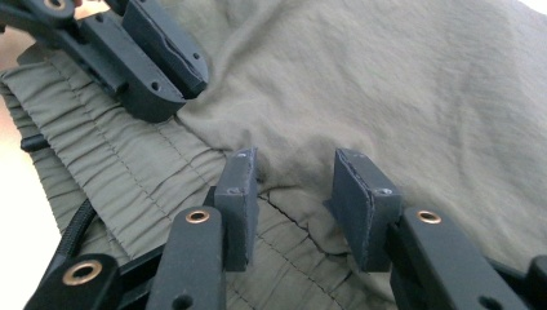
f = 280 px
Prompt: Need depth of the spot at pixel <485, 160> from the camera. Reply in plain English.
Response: From the viewpoint of this photo, the spot at pixel <485, 160> is 11.5 centimeters away.

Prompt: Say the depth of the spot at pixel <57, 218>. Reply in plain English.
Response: The spot at pixel <57, 218> lies at roughly 10.2 centimeters from the camera.

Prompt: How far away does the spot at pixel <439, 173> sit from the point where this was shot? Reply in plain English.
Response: From the viewpoint of this photo, the spot at pixel <439, 173> is 11.0 centimeters away.

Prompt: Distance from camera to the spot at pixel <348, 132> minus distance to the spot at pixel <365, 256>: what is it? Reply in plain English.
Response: The spot at pixel <348, 132> is farther from the camera than the spot at pixel <365, 256> by 5.0 centimeters.

